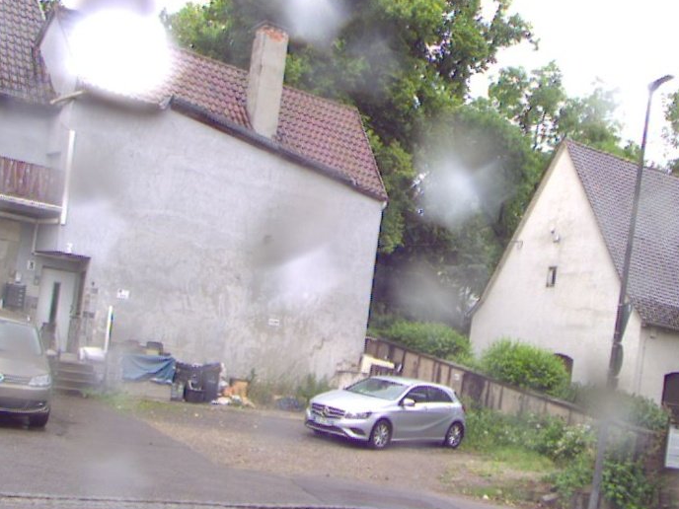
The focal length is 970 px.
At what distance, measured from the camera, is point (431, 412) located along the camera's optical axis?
21.0 metres

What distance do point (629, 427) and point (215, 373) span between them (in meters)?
11.1

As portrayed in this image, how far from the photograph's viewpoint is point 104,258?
997 inches

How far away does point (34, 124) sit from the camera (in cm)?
2576

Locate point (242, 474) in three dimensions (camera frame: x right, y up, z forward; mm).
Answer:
(-1452, -3170, 14308)

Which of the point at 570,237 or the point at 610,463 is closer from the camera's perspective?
the point at 610,463

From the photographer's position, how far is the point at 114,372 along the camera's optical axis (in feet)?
76.7

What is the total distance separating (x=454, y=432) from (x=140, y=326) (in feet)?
29.6

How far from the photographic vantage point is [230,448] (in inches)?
662

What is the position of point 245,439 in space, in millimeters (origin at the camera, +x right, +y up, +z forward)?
(-1791, -3400, 18363)

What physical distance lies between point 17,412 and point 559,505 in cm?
971

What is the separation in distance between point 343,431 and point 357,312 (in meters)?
9.40

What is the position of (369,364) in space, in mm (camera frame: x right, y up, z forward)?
(923, -3153, 28797)

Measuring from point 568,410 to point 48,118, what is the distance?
1498 cm

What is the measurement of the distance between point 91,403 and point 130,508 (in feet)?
38.6

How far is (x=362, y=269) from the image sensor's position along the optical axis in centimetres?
2878

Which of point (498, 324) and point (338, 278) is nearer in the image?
point (338, 278)

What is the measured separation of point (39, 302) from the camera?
84.8 feet

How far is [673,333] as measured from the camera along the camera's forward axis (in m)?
30.6

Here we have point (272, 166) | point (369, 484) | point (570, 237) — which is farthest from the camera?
point (570, 237)

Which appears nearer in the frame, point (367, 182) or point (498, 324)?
point (367, 182)

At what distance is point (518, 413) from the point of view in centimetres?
2322

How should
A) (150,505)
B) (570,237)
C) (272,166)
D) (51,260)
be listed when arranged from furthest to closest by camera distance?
(570,237), (272,166), (51,260), (150,505)
